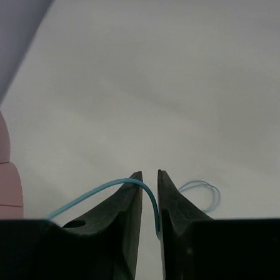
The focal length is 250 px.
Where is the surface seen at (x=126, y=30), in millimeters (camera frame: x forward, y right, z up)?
(463, -24, 203)

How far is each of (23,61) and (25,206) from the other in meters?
0.34

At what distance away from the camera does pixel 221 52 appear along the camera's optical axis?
1.162 feet

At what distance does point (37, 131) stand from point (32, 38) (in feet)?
0.87

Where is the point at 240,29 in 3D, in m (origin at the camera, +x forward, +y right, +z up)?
(0.347, 0.146, 0.160)

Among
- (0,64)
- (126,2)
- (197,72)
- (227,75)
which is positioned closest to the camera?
(227,75)

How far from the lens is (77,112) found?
47.7cm

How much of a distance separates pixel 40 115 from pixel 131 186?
18.58 inches

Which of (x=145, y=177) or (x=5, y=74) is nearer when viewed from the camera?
(x=145, y=177)

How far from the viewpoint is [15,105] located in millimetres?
588

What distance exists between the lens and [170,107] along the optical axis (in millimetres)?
377

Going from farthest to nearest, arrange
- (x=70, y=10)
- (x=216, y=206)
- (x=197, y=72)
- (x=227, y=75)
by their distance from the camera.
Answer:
(x=70, y=10), (x=197, y=72), (x=227, y=75), (x=216, y=206)

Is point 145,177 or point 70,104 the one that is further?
point 70,104

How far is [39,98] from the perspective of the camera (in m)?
0.55

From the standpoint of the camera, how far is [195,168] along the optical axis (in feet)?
1.09

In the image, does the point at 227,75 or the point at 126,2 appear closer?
the point at 227,75

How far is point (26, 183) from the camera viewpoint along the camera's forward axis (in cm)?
50.6

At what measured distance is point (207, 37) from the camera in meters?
0.37

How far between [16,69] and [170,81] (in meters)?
0.42

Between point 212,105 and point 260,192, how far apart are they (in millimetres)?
133

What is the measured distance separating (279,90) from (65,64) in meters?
0.42

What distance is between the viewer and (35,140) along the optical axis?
52.2 centimetres

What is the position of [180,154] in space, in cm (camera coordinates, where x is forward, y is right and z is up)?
(35.0, 5.8, -2.1)
